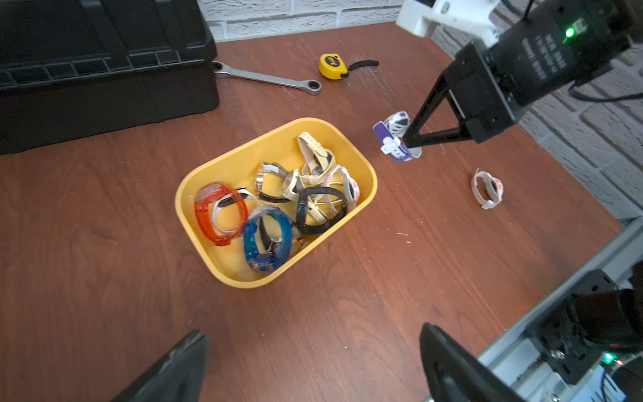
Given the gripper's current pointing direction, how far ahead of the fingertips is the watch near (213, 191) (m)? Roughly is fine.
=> 0.20 metres.
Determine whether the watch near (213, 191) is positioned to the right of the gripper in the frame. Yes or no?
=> No.
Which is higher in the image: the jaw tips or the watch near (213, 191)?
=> The watch near (213, 191).
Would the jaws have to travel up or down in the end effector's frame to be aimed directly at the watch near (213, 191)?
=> Down.
